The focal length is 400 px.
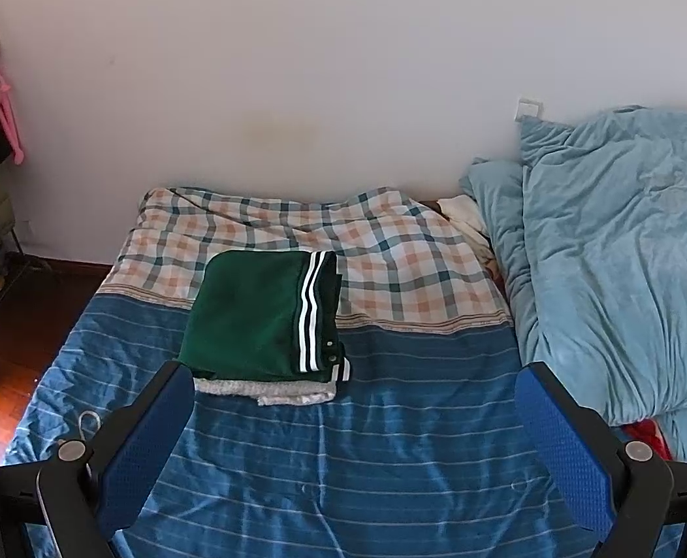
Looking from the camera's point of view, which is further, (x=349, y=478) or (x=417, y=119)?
(x=417, y=119)

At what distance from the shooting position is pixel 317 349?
3.091ft

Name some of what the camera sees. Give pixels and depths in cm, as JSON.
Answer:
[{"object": "blue striped bedspread", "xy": [356, 492], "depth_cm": 84.4}, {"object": "light blue quilt", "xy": [638, 258], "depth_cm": 97.8}]

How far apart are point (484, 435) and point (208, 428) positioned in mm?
705

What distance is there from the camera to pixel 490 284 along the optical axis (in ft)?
4.10

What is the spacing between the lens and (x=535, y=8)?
1023mm

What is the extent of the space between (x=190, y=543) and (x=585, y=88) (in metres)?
1.92

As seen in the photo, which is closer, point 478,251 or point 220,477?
point 220,477

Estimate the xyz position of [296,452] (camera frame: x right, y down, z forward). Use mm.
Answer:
(-116, 429, 919)

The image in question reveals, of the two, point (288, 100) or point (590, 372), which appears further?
point (288, 100)

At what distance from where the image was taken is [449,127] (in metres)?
1.39

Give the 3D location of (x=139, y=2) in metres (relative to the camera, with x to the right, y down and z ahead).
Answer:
(-0.759, -0.984, 1.055)

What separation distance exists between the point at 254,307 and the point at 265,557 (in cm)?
62.3

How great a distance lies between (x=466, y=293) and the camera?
1.22 metres

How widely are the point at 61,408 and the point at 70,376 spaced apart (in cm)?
11.2

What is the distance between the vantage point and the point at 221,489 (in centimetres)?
82.9

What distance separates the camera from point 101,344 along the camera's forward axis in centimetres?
109.8

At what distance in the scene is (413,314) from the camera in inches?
47.02
